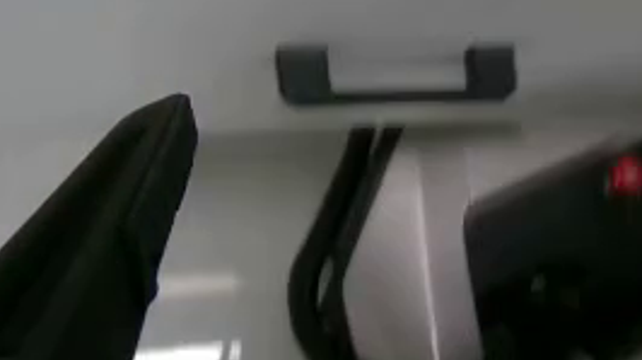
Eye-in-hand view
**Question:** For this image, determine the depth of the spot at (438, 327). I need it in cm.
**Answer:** 52.2 cm

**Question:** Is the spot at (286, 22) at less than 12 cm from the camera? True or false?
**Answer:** False

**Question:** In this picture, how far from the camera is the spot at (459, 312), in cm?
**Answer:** 52.2 cm

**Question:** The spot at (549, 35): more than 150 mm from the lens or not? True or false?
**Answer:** True

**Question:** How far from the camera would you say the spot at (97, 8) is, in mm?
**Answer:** 275 mm

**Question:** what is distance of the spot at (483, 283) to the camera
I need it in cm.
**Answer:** 53.3 cm

